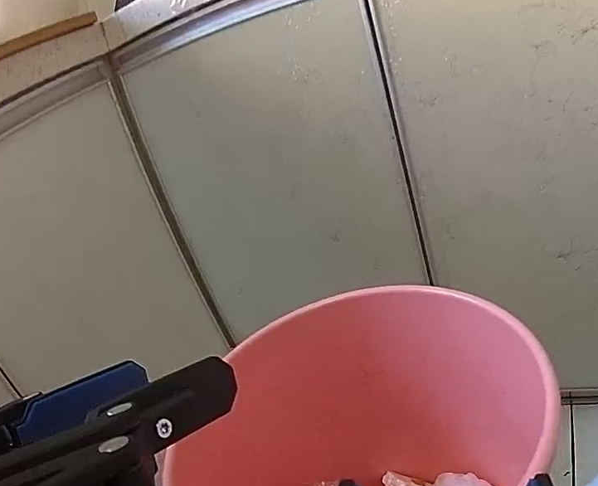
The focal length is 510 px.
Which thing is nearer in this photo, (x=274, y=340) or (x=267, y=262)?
(x=274, y=340)

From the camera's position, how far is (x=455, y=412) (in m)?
0.35

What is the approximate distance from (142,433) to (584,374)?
73.9 cm

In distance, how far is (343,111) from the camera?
0.62 m

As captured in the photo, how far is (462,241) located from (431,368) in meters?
0.33

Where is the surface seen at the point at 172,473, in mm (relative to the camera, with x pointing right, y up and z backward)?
(-77, -122, -261)

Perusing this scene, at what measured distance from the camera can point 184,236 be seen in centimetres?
81.3

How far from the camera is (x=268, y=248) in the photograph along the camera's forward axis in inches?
30.22

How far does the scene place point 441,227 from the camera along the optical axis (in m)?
0.65

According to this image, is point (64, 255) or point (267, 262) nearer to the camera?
point (64, 255)

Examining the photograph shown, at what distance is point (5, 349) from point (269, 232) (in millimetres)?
402

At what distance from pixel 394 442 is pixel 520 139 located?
374mm

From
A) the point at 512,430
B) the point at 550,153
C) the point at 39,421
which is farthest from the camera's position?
the point at 550,153

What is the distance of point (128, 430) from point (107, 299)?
604 millimetres

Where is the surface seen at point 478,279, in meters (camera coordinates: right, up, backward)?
(0.242, -0.047, -0.663)

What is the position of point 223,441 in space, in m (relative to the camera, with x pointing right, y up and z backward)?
(-0.055, -0.127, -0.319)

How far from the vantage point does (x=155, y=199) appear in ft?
2.55

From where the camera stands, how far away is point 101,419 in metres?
0.12

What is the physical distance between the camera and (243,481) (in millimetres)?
321

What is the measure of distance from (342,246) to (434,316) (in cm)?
39.2

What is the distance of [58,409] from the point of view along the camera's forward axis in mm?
169

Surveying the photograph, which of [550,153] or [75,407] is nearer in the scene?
[75,407]

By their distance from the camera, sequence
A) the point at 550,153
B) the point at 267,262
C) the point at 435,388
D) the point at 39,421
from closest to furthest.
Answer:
the point at 39,421, the point at 435,388, the point at 550,153, the point at 267,262
